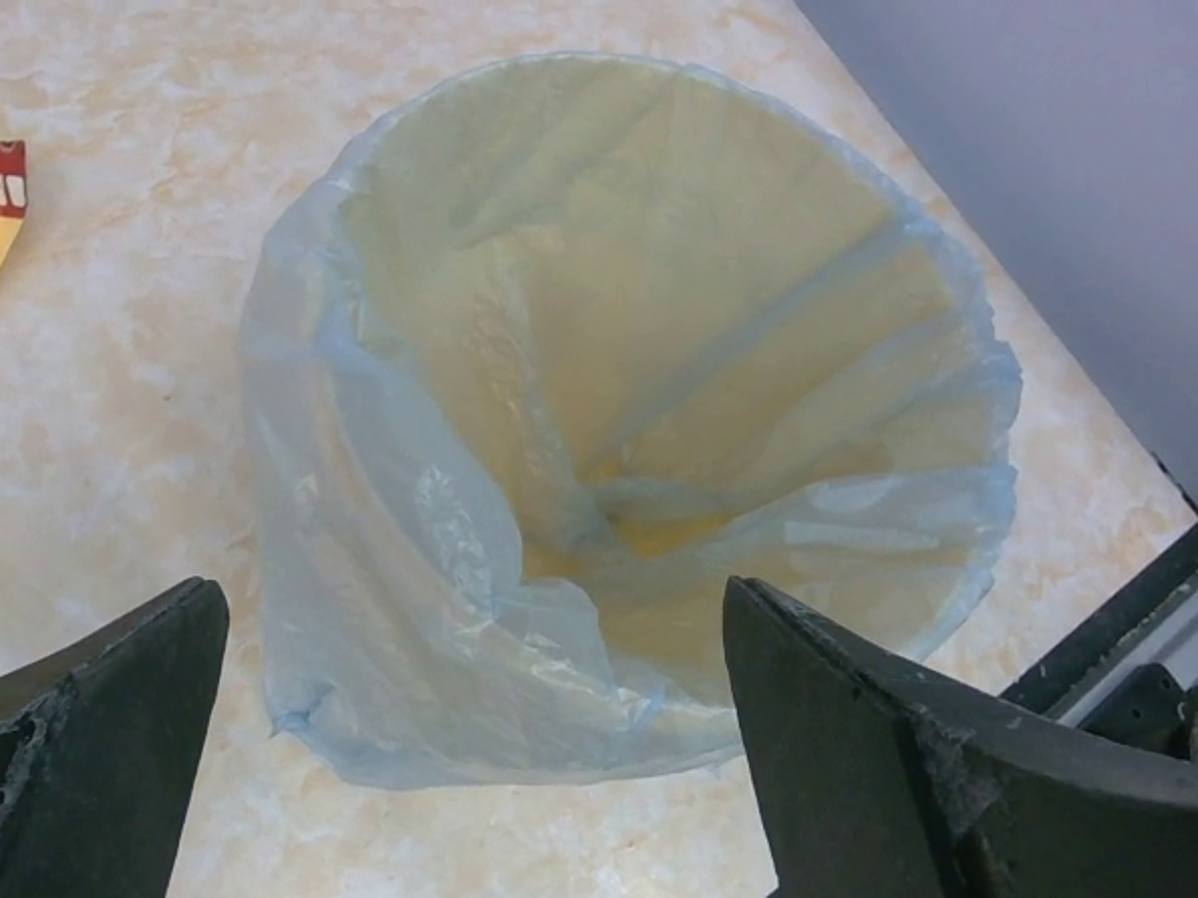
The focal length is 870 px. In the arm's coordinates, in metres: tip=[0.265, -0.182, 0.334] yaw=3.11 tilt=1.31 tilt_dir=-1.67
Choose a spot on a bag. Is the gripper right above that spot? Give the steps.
Bag: pixel (631, 373)
Going straight down, the gripper lands at: (311, 784)
Offset right in the picture: about 0.132 m
Offset up in the picture: about 0.186 m
Picture right, in the arm's axes = (cos(yaw), sin(yaw)) = (cos(3.11), sin(3.11)) = (-1.000, 0.032)
Picture up, in the arm's axes = (-sin(yaw), cos(yaw)) = (-0.032, -1.000)
Move = offset right * picture right + offset up * picture up = 0.132 * (-1.000, 0.032) + 0.186 * (-0.032, -1.000) = (-0.138, -0.182) m
Goal = tip + move = (0.265, -0.182) + (-0.138, -0.182) = (0.127, -0.364) m
Distance to move = sqrt((-0.138)^2 + (-0.182)^2) = 0.228 m
Lined up (within 0.02 m)? 0.228 >= 0.02, so no
